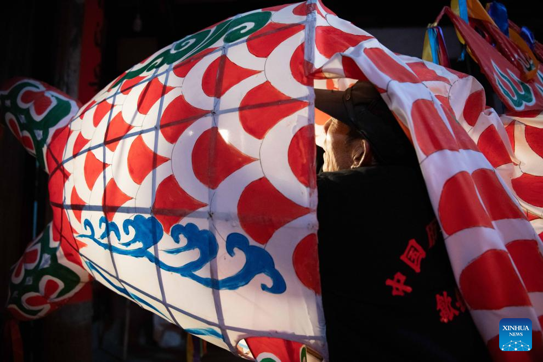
- distance from the green and red tail fin located at x=46, y=277 to the spot at pixel x=46, y=282 (inches): 0.5
- sensor-to-green and red tail fin located at x=46, y=277 distance (inches): 48.0
- depth of the spot at pixel x=499, y=294 (inches): 31.1
- the spot at pixel x=186, y=160 / the spot at pixel x=499, y=294 distance (inches): 22.0
- the spot at pixel x=309, y=30 depth estimate (inches): 34.9
- depth at the spot at pixel x=186, y=160 (inches): 34.0
